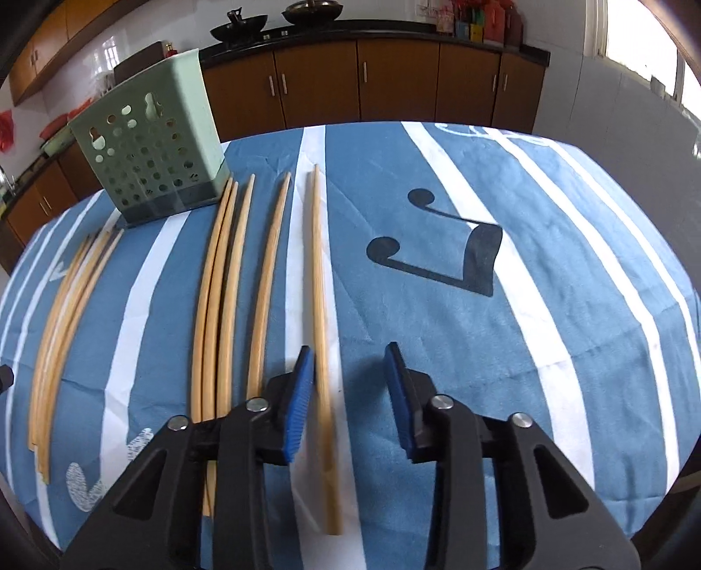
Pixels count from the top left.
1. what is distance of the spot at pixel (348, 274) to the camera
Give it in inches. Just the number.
6.2
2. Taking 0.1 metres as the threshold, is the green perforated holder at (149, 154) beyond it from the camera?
Yes.
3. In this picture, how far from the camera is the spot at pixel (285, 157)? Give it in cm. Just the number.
25.7
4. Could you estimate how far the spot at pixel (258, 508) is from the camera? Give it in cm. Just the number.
4.1
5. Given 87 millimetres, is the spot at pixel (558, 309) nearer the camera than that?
No.
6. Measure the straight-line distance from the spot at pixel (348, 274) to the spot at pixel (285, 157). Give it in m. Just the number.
0.175
